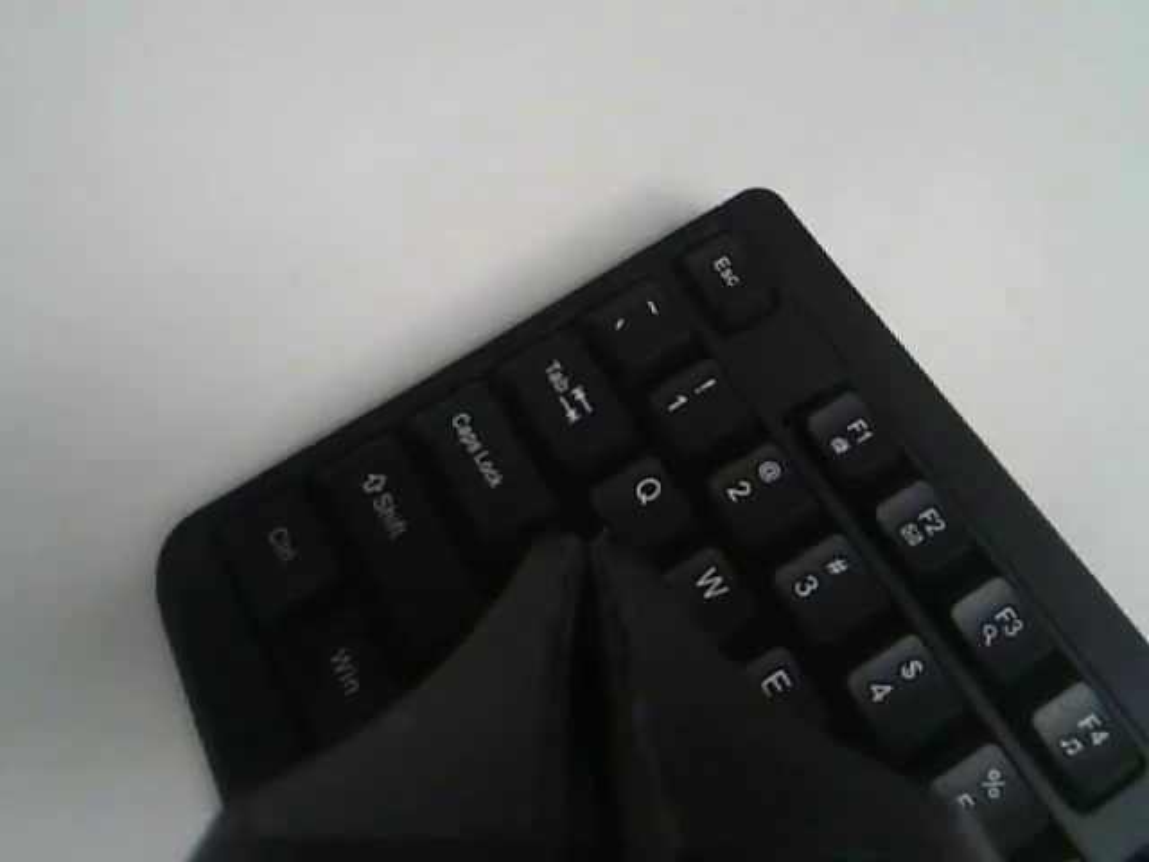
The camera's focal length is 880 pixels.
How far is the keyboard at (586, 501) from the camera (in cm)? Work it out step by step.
Physical size ≈ 14.0 cm
Edge pixels: (255, 477), (1057, 537)
Size in the image = sqrt((1057 - 255)^2 + (537 - 477)^2) = 804 px
Depth = focal length * physical size / size in the image = 880 * 14.0 / 804 = 15.3 cm
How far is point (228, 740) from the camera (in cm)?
15.0
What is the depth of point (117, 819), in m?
0.156
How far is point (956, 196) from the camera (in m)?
0.192
